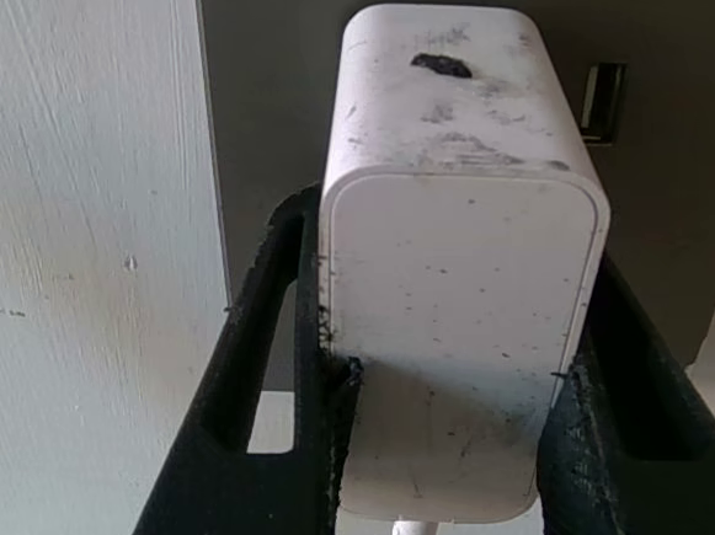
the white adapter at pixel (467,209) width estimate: 3.0cm.
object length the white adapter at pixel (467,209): 7.4cm.
